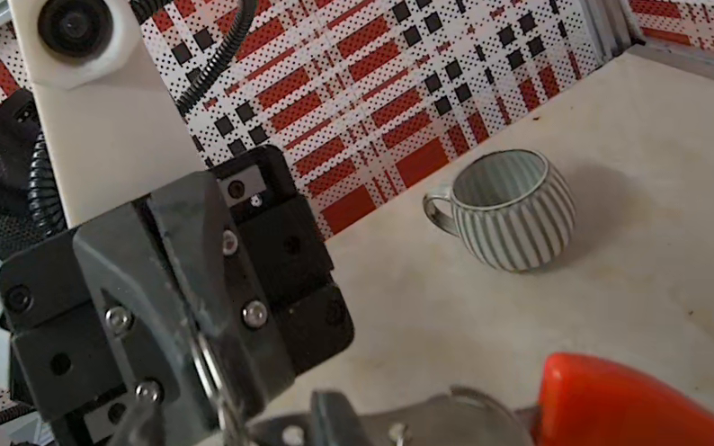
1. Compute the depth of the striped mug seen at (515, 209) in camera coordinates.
55.5 centimeters
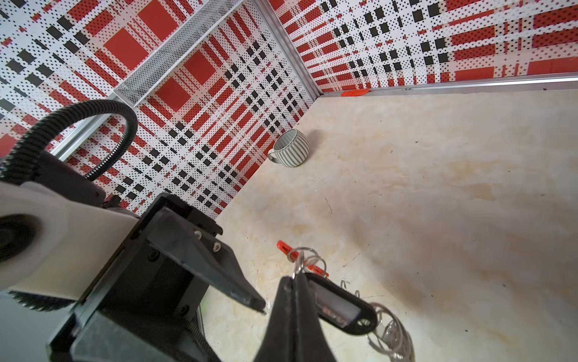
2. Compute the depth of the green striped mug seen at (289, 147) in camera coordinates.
55.1 centimeters
